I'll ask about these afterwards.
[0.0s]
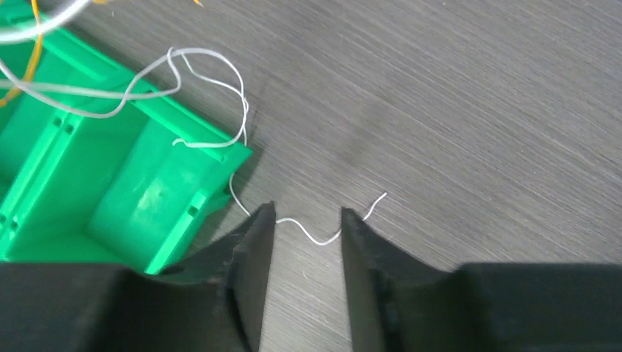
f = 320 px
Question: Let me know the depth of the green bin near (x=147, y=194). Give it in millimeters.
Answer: 316

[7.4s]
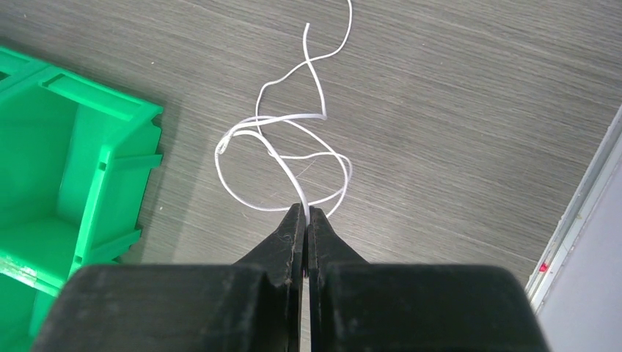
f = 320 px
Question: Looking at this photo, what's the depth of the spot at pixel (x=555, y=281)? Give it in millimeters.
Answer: 291

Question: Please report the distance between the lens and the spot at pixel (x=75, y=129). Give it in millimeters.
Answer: 345

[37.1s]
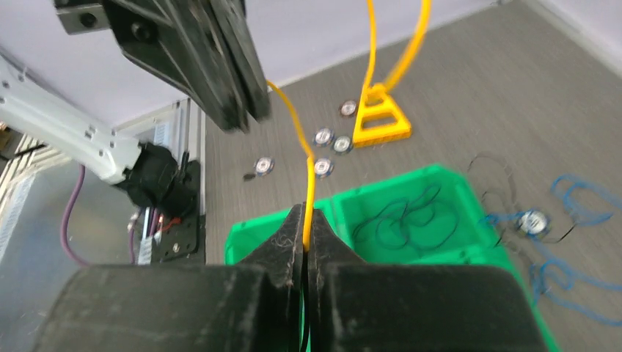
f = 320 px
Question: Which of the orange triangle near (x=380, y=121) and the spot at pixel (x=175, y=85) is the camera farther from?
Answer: orange triangle near (x=380, y=121)

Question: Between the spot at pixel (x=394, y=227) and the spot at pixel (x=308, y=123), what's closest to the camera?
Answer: spot at pixel (x=394, y=227)

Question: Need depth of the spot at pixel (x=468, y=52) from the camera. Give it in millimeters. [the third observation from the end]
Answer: 292

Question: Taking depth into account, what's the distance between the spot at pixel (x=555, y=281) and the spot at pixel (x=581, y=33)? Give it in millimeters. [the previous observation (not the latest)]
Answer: 220

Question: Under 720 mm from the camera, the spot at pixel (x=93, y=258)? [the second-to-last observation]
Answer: yes

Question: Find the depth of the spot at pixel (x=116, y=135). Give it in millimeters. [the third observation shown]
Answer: 448

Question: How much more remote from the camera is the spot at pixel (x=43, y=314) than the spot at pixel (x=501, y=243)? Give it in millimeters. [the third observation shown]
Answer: 145

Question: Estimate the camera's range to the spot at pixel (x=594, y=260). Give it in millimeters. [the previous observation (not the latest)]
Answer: 281

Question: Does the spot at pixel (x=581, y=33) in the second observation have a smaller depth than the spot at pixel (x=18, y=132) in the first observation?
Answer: yes

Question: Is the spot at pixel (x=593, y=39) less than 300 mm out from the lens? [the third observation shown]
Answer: no

